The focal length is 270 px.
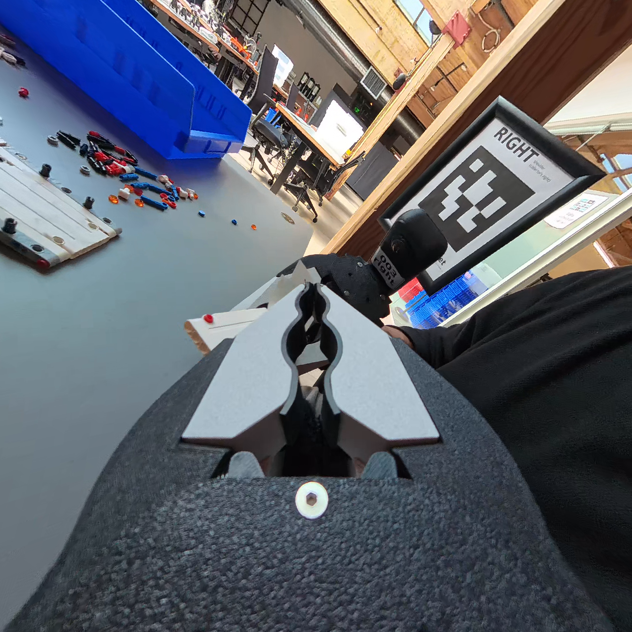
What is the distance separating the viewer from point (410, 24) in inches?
187.89

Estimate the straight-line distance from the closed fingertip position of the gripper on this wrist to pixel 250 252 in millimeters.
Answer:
242

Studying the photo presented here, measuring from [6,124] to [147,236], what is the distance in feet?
0.461

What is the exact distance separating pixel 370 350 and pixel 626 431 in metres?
0.232

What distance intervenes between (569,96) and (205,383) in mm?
909

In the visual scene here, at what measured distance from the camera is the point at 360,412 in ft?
0.231

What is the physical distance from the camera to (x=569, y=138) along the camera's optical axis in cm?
322.4

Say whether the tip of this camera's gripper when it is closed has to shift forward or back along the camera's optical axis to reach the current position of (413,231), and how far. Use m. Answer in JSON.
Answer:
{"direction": "forward", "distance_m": 0.044}

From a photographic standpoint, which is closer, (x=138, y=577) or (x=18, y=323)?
(x=138, y=577)

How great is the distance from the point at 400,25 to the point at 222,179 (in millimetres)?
7047

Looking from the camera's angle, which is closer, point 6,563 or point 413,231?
point 6,563

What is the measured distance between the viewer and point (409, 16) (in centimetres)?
468.8

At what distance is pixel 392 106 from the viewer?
417.0 centimetres

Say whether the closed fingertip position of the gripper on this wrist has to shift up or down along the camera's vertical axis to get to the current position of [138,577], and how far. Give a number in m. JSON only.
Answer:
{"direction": "down", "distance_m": 0.055}

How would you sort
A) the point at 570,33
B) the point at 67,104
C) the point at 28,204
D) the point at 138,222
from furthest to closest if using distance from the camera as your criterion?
the point at 570,33
the point at 67,104
the point at 138,222
the point at 28,204

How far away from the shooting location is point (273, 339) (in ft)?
0.314

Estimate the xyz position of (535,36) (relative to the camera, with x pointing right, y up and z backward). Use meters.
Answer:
(0.441, 0.561, -0.533)

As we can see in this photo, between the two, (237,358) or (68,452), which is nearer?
(237,358)

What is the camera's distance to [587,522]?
16.5 centimetres

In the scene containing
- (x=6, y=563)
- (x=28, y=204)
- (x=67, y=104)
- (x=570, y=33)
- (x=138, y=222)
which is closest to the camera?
(x=6, y=563)

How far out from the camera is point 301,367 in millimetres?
204

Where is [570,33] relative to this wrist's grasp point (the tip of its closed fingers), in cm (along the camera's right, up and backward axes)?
(50.4, 54.4, -37.2)

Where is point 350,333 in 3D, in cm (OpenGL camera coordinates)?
(1.3, -0.7, -10.0)

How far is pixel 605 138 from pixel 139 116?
16.196ft

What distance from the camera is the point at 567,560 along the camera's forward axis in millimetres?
161

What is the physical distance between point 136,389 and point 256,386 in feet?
0.422

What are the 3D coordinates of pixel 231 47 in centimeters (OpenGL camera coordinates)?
(-102.3, 325.0, -321.4)
